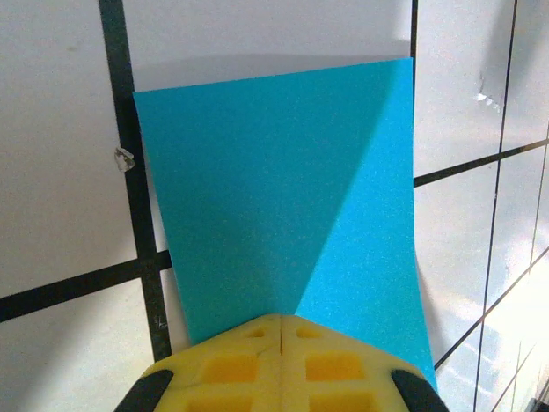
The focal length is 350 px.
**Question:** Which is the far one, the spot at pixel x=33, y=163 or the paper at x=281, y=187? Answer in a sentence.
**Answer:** In this photo, of the spot at pixel x=33, y=163 and the paper at x=281, y=187, the more distant one is the paper at x=281, y=187.

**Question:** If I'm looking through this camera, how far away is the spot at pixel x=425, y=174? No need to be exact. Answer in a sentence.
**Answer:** The spot at pixel x=425, y=174 has a depth from the camera of 14 cm.

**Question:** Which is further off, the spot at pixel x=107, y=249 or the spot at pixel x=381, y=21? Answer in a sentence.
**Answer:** Looking at the spot at pixel x=107, y=249 and the spot at pixel x=381, y=21, the one further back is the spot at pixel x=381, y=21.

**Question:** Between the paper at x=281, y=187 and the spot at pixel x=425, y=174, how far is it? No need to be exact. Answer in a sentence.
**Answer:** As the crow flies, the spot at pixel x=425, y=174 to the paper at x=281, y=187 is 8 cm.

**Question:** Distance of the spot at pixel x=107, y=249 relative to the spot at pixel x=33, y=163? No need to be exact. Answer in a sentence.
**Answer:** The spot at pixel x=33, y=163 and the spot at pixel x=107, y=249 are 2 cm apart.

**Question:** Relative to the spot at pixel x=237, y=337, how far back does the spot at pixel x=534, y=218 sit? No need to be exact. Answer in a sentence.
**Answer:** How much farther the spot at pixel x=534, y=218 is than the spot at pixel x=237, y=337 from the camera: 19 cm.

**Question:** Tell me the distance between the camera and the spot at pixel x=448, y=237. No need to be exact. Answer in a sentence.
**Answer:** Looking through the camera, the spot at pixel x=448, y=237 is about 16 cm away.

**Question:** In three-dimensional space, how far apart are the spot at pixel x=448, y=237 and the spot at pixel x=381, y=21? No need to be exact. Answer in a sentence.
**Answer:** The estimated distance from the spot at pixel x=381, y=21 to the spot at pixel x=448, y=237 is 10 cm.

